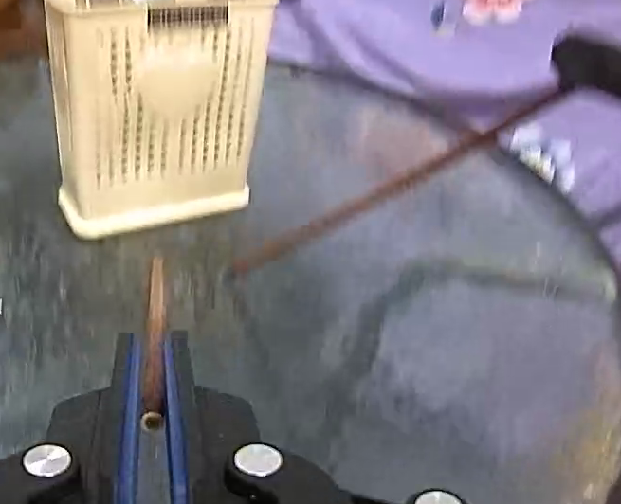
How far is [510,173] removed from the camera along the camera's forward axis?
57.0 cm

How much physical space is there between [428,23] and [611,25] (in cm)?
34.8

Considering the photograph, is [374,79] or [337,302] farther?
[374,79]

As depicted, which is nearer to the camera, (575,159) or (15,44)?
(15,44)

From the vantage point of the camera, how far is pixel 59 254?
1.143ft

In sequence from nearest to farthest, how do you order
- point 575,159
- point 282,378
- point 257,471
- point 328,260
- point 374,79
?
point 257,471, point 282,378, point 328,260, point 575,159, point 374,79

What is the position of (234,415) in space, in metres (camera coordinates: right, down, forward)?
(-0.012, 0.027, 0.094)

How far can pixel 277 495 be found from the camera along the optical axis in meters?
0.075

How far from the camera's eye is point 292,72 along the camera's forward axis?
0.722 m

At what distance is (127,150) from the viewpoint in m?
0.351

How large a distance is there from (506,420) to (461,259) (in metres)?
0.150

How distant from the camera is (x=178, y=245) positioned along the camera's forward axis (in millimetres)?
381

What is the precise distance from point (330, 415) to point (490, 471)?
89 mm

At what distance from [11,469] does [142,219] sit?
0.328 meters

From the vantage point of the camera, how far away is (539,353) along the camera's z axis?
35.1 centimetres

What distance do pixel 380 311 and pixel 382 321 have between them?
0.010 m

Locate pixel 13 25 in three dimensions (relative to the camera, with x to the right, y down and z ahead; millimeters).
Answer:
(-450, -356, 767)

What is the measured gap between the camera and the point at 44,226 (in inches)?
14.52

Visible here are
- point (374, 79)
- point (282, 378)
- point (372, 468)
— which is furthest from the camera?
point (374, 79)

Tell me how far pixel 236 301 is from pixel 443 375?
130 mm

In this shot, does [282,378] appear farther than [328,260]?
No

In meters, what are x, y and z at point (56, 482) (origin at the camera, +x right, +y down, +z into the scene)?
(-0.033, 0.033, 0.070)

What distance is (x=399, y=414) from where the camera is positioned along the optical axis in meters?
0.294
